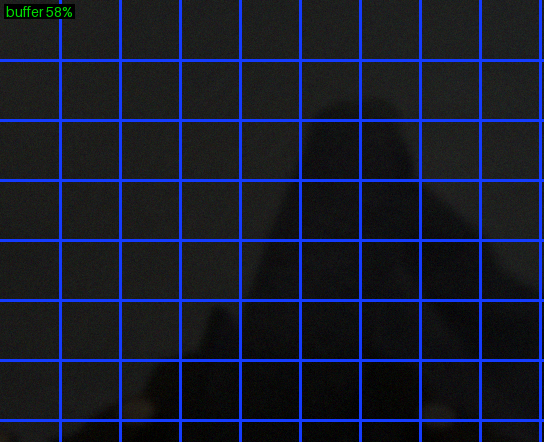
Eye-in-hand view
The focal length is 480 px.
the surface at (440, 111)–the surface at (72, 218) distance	0.263 metres
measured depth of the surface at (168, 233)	0.299 metres
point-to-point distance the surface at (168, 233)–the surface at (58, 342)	0.106 metres
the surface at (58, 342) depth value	0.287 metres
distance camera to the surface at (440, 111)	0.298 metres
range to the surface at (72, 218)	0.315 metres
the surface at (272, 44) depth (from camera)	0.337 metres
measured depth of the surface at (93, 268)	0.300 metres
